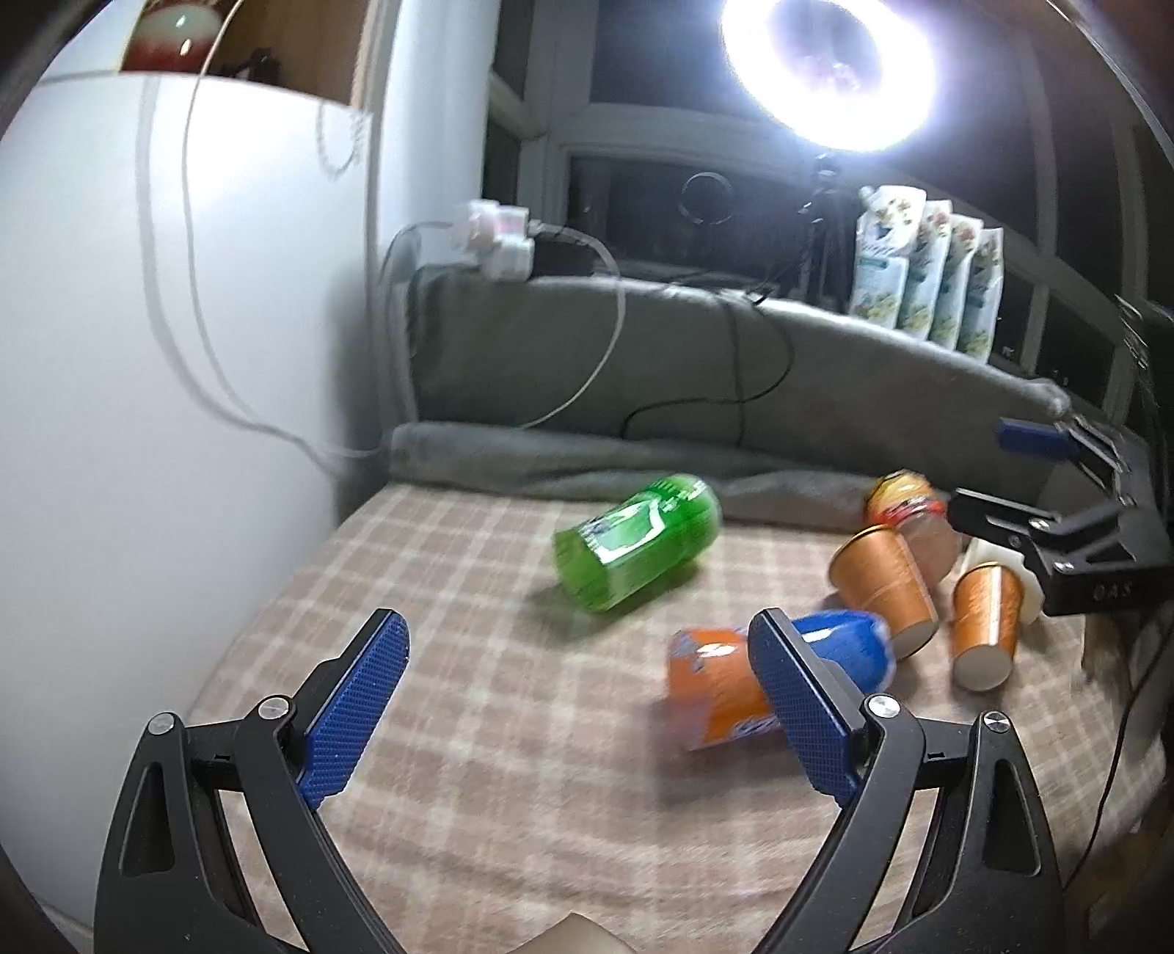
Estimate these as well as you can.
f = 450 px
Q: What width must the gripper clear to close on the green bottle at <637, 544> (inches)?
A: Best guess: 2.3 in.
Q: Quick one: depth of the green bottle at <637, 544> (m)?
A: It's roughly 0.285 m from the lens.
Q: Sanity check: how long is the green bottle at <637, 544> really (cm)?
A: I make the green bottle at <637, 544> about 13.0 cm.
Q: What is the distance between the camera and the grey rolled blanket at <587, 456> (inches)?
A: It's 16.6 in away.
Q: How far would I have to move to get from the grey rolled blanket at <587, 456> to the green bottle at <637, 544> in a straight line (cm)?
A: The distance is about 15.3 cm.
